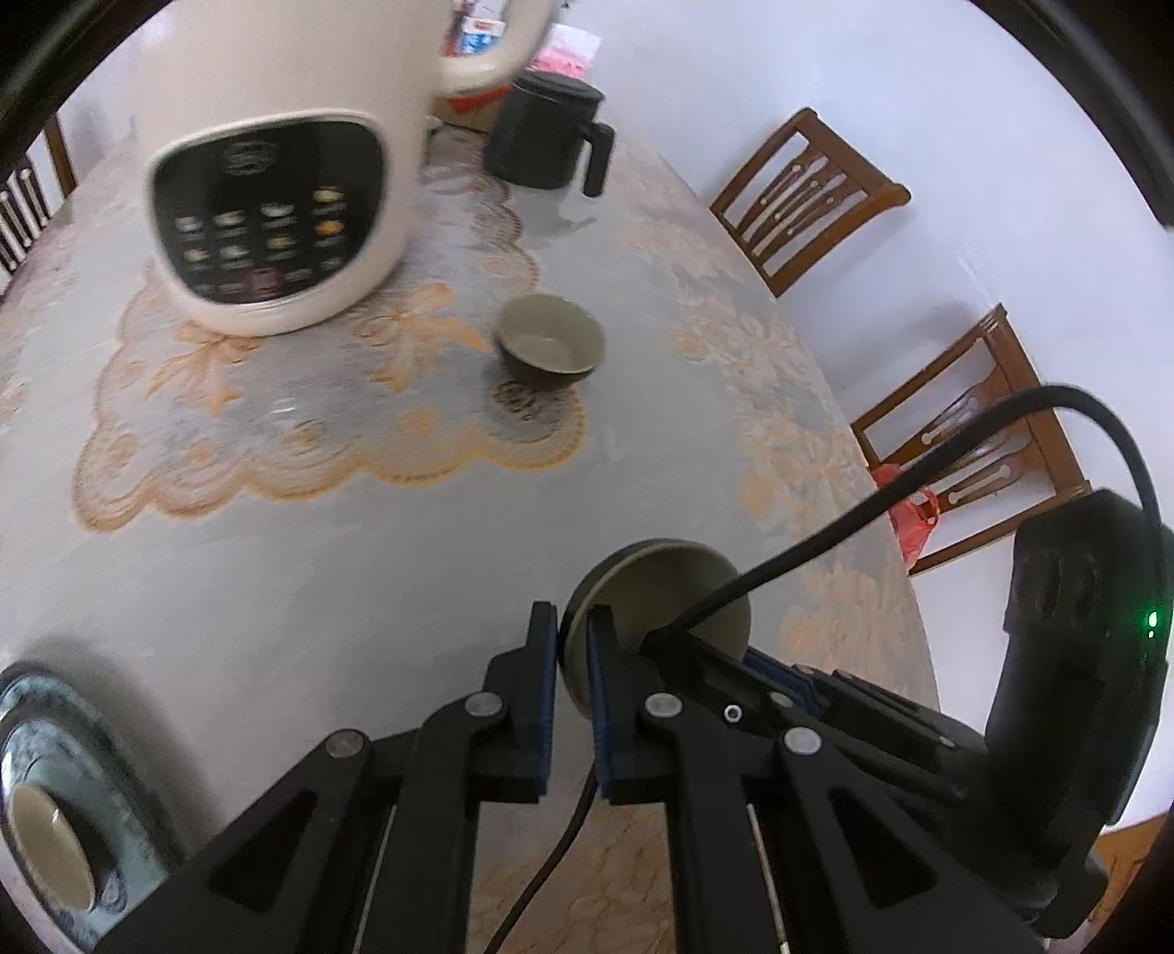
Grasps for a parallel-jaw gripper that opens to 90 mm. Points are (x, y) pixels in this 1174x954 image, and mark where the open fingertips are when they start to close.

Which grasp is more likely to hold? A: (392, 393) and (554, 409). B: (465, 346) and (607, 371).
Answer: B

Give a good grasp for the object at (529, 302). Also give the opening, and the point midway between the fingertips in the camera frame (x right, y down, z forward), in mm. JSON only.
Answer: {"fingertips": [[472, 335], [605, 389]], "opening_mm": 80, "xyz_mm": [-16, -76, 237]}

